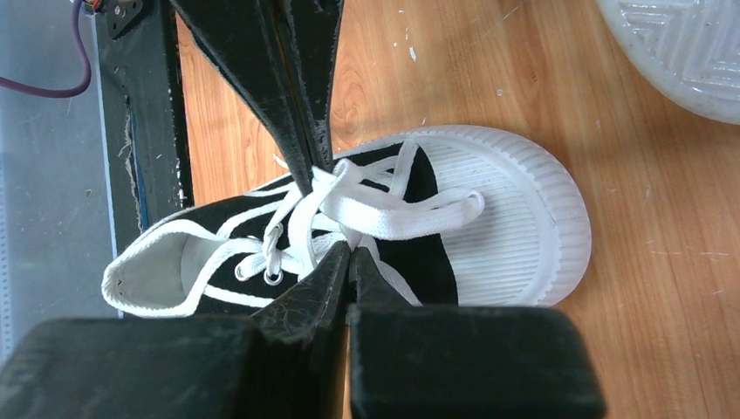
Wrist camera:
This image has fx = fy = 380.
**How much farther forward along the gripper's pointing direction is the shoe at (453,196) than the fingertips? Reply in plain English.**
The axial distance from the jaws to the shoe at (453,196) is 0.5 inches.

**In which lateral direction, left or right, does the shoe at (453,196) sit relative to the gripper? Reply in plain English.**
To reach the shoe at (453,196), the hand has to go right.

